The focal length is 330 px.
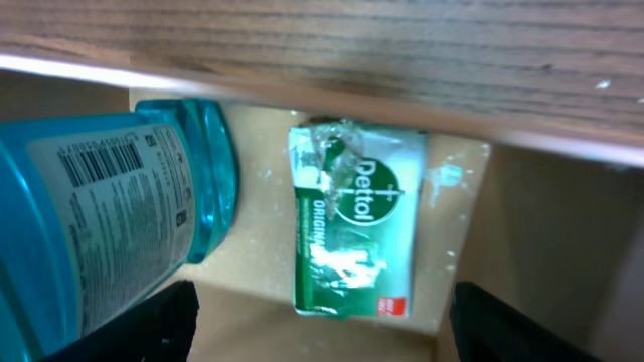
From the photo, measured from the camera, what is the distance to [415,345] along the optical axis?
0.177m

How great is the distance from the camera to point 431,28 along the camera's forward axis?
13.8cm

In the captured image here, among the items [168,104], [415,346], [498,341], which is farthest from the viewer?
[415,346]

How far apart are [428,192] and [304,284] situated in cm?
7.1

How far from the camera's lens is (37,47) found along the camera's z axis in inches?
6.76

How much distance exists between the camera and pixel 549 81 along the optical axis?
0.445ft

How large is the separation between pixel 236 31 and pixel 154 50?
0.045 metres

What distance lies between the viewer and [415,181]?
128 millimetres

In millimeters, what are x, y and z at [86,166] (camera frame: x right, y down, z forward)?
(-63, -4, 87)

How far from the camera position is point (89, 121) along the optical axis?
0.315ft

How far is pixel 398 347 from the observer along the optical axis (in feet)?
0.587

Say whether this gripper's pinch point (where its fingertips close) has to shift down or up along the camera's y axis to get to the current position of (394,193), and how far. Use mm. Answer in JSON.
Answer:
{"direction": "up", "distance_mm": 29}

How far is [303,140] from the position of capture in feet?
0.430

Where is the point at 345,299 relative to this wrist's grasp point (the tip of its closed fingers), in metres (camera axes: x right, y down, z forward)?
(0.012, 0.017, 0.048)

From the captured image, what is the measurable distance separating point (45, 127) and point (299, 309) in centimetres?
11.6

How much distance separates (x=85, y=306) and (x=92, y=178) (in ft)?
0.111

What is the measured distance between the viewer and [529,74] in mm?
136

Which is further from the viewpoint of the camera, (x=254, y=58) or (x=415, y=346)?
(x=415, y=346)

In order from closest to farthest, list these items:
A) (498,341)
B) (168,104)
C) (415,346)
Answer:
(498,341), (168,104), (415,346)

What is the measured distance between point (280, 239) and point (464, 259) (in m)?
0.092

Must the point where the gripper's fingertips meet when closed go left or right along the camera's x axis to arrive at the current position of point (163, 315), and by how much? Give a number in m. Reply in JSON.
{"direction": "left", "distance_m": 0.037}

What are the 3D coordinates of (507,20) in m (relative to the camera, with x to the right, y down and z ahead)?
(0.077, -0.065, 0.132)

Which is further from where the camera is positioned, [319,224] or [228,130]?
[228,130]

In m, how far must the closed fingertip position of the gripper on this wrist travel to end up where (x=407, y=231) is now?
0.054

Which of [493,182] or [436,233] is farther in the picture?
[436,233]

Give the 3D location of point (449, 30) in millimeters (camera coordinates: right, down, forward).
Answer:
(55, -63, 137)

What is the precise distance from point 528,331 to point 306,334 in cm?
14.6
